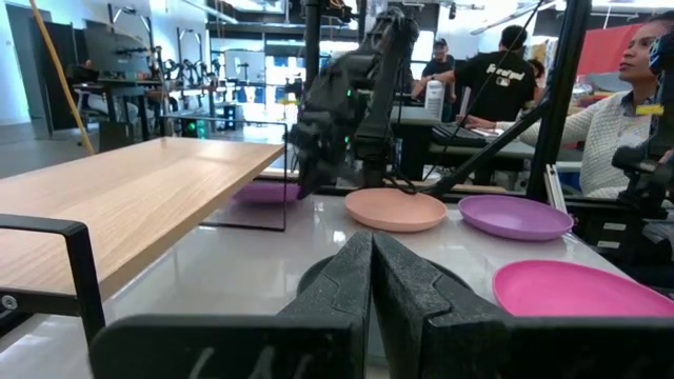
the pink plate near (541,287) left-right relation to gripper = Right
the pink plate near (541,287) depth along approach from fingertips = 26.5cm
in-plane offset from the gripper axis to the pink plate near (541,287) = 24.4cm right / 20.4cm down
